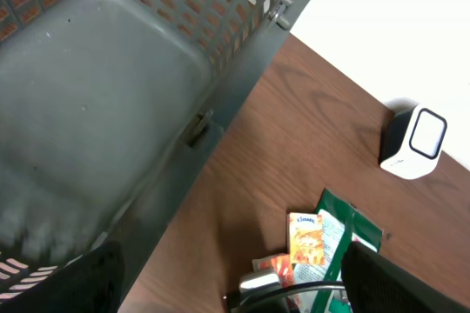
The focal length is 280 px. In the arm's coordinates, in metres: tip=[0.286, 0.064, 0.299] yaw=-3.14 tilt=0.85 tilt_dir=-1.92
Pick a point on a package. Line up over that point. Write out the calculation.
Package: at (305, 223)
Going straight down, the gripper lands at: (144, 253)
Offset right in the image ~ 0.229 m
Offset up in the image ~ 0.046 m
Image right, in the arm's axes = (cos(yaw), sin(yaw)) = (cos(-3.14), sin(-3.14)) = (-1.000, -0.002)
Image up, in the arm's axes = (-sin(yaw), cos(yaw)) = (0.002, -1.000)
Move = offset right * image right + offset up * image up = 0.229 * (-1.000, -0.002) + 0.046 * (0.002, -1.000) = (-0.229, -0.046) m
Goal = tip + move = (0.286, 0.064) + (-0.229, -0.046) = (0.057, 0.018) m
Distance to move = sqrt((-0.229)**2 + (-0.046)**2) = 0.234 m
Lined up before the move (within 0.02 m)? 0.234 >= 0.02, so no
